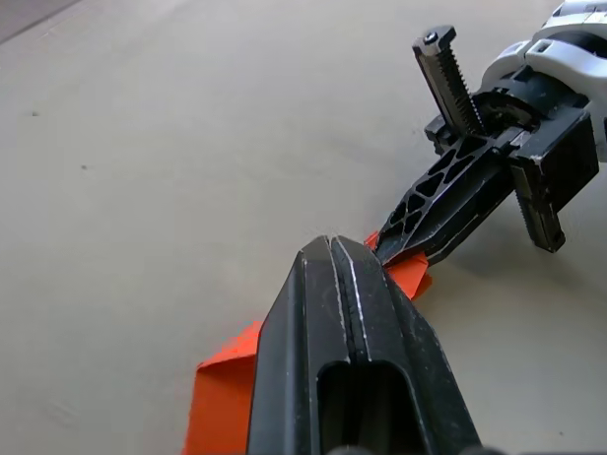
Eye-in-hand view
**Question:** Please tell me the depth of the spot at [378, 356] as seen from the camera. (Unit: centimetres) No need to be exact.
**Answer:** Depth: 6 centimetres.

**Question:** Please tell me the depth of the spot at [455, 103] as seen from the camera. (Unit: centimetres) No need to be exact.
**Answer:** Depth: 17 centimetres.

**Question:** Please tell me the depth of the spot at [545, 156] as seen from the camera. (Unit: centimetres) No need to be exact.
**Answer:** Depth: 14 centimetres.

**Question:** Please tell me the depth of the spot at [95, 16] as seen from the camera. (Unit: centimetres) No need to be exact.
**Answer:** Depth: 28 centimetres.

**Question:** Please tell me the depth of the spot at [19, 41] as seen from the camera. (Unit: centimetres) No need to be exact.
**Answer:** Depth: 25 centimetres.

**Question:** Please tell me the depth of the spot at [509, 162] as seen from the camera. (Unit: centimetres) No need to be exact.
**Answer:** Depth: 16 centimetres.

